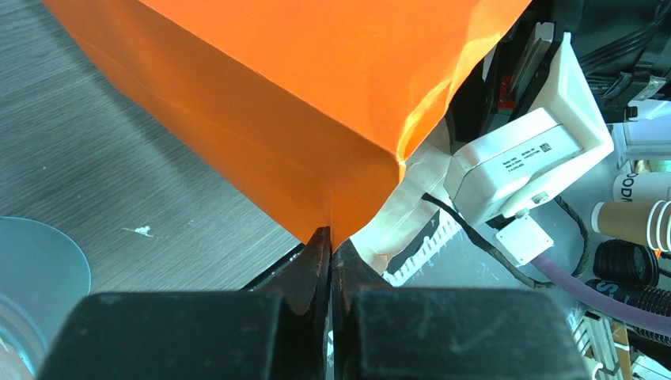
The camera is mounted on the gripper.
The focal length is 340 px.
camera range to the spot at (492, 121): 7.0 inches.
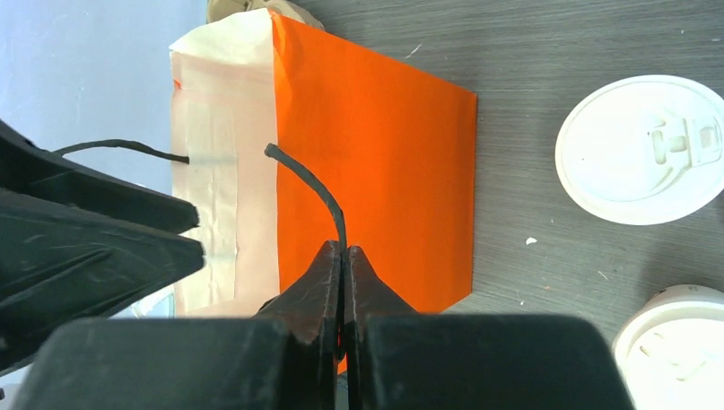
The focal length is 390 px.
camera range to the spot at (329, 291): 3.8 inches.
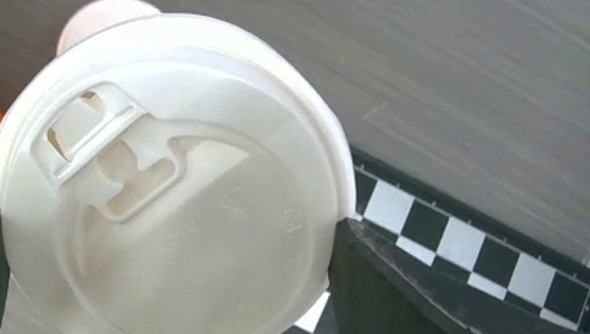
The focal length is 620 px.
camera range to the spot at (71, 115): 5.1 inches.
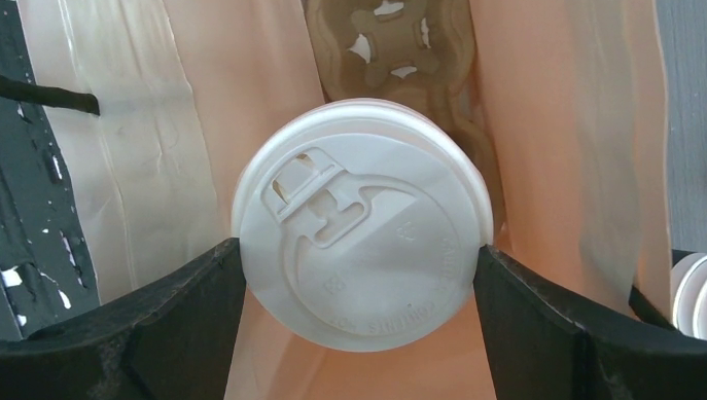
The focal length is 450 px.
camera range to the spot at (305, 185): 5.3 inches.
